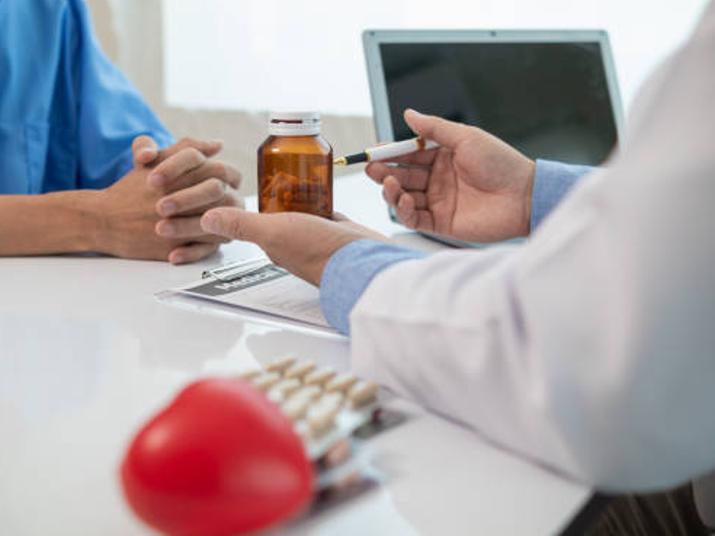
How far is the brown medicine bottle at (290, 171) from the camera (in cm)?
73.1
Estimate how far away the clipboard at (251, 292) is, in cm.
69.6
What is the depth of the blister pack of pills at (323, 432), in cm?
37.5
